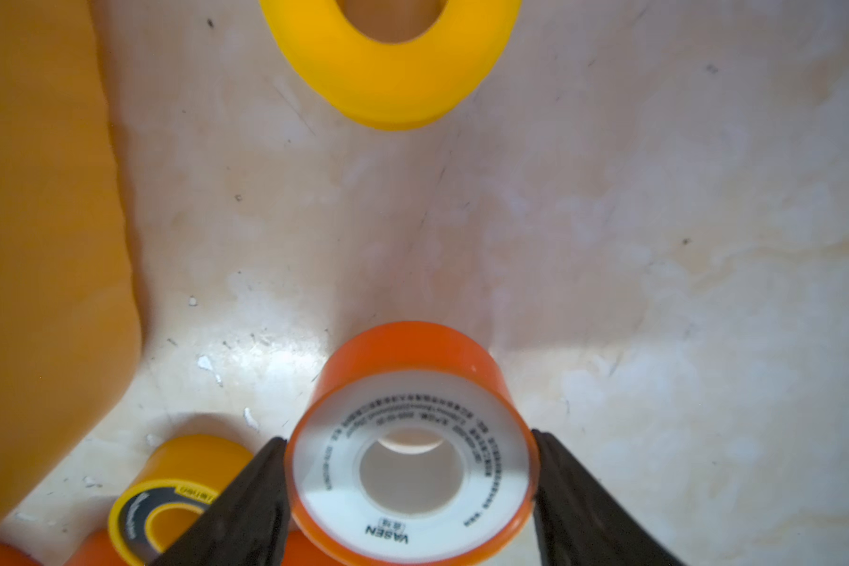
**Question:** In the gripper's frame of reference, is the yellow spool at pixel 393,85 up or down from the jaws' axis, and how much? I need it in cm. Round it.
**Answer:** You'd move 9 centimetres up.

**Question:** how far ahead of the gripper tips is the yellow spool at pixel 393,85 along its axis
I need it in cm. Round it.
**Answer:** Around 2 centimetres forward.

